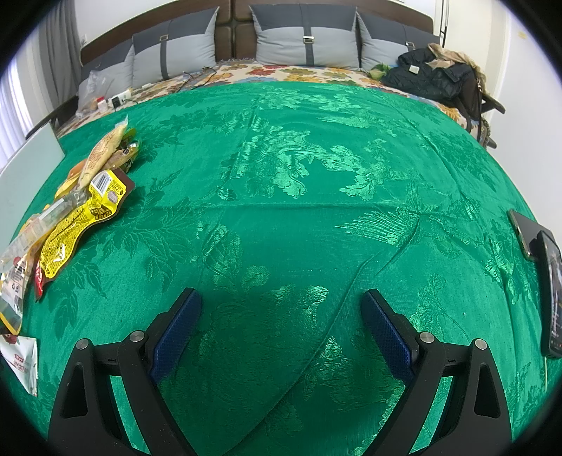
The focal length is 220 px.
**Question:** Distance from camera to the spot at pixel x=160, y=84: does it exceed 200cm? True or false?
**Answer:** false

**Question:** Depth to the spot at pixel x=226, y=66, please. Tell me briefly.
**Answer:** Looks like 91.6cm.

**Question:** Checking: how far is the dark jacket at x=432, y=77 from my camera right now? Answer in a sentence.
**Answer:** It's roughly 65.4cm from the lens.

